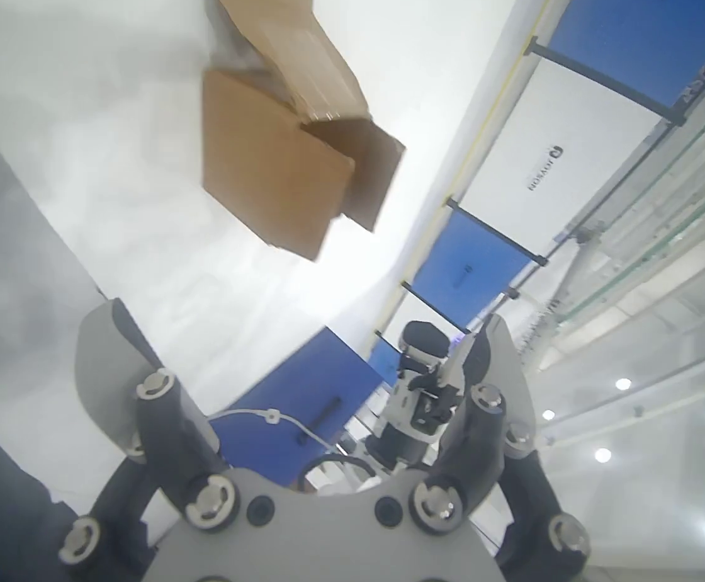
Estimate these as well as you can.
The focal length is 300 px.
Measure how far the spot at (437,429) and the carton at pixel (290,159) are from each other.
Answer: 0.249m
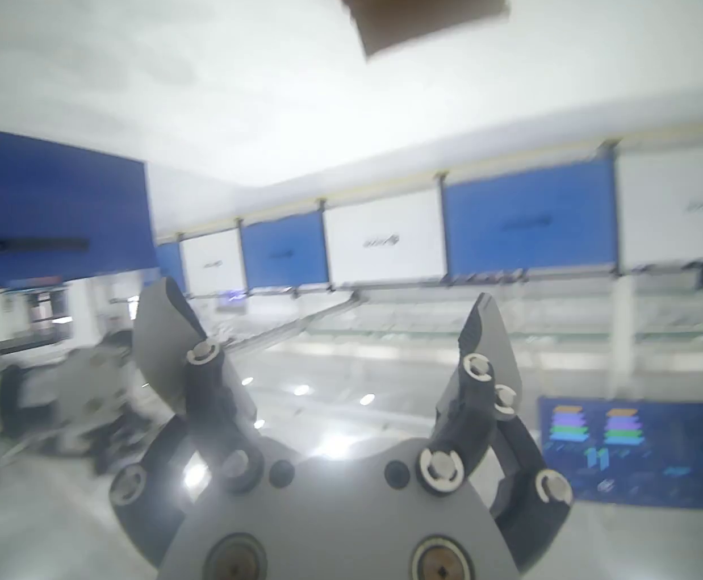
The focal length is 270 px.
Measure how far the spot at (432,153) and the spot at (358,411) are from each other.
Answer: 3.947m
